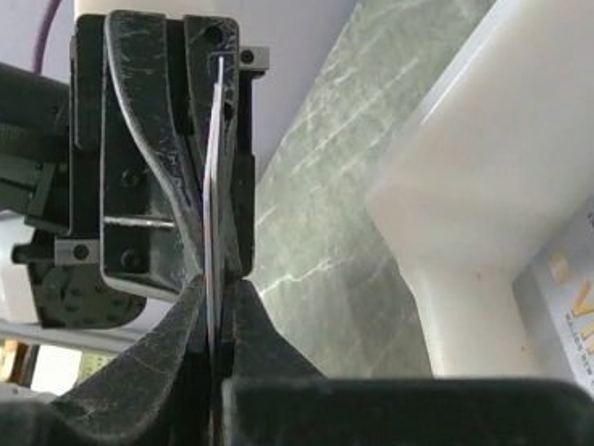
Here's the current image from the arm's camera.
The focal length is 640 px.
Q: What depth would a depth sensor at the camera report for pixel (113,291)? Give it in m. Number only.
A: 0.344
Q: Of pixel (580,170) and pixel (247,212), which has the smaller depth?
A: pixel (580,170)
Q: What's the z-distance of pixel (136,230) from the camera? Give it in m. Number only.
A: 0.225
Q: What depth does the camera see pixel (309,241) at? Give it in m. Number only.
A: 0.474
